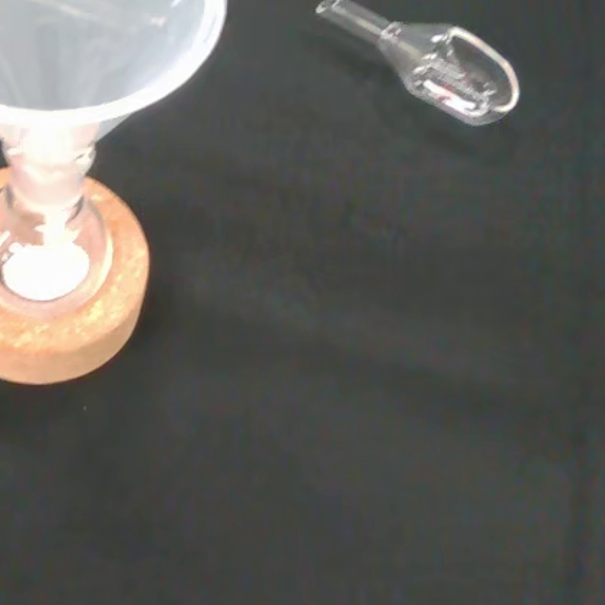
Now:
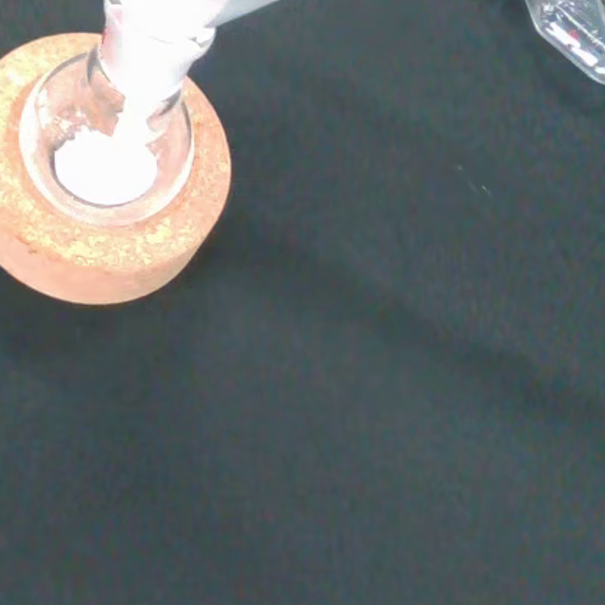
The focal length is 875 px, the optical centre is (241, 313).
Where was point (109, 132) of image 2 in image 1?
[40, 243]
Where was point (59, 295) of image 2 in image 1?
[23, 379]
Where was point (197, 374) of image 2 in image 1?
[151, 427]
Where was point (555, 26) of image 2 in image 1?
[428, 85]
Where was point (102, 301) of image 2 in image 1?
[60, 378]
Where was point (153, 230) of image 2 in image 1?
[88, 313]
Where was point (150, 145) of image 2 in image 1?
[72, 244]
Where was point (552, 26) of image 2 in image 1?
[425, 85]
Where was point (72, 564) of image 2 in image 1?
[63, 603]
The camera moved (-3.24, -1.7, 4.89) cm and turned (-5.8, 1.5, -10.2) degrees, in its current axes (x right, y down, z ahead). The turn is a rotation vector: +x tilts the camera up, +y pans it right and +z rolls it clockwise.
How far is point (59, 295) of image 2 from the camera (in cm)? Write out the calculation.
Match in image 1: (23, 379)
Lens distortion: small
Without the rotation = (23, 379) rotated by (5.8, -1.5, 10.2) degrees = (-2, 249)
Shift in x = -2 - 59 = -61 px
Pixels from centre = -2 - 241 = -243 px
Depth = (focal length · move right - pixels from centre · move ahead) / shift = (875 · (-3.24) - (-243) · 4.89) / (-61) = (-2835 - (-1188.27)) / (-61) = -1646.73 / (-61) = 27.0 cm
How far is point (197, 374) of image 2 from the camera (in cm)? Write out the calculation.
Match in image 1: (151, 427)
Lens distortion: small
Without the rotation = (151, 427) rotated by (5.8, -1.5, 10.2) degrees = (118, 319)
Shift in x = 118 - 197 = -79 px
Pixels from centre = 118 - 241 = -123 px
Depth = (focal length · move right - pixels from centre · move ahead) / shift = (875 · (-3.24) - (-123) · 4.89) / (-79) = (-2835 - (-601.47)) / (-79) = -2233.53 / (-79) = 28.3 cm
